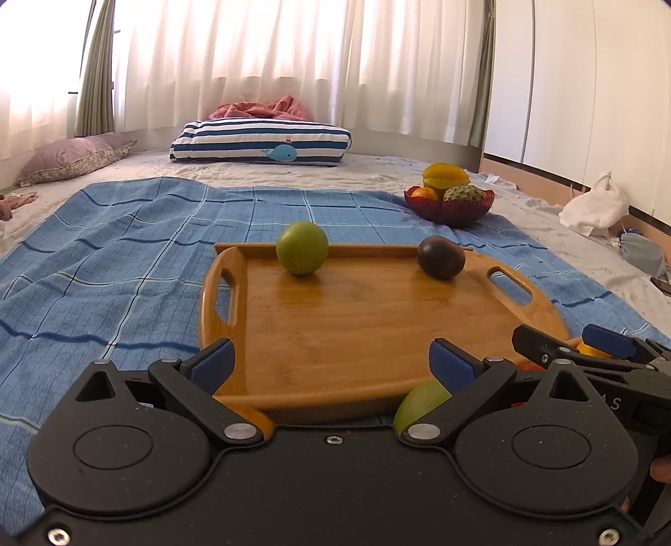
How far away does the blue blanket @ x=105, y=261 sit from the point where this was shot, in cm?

Somewhere near 32.6 centimetres.

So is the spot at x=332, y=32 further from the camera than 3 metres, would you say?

no

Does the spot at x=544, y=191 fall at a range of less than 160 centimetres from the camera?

yes

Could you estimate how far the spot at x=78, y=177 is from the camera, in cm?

About 90.0 centimetres.

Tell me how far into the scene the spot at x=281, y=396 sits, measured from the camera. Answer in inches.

Roughly 7.0 inches from the viewpoint.

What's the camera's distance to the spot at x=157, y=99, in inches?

52.8 inches, roughly.

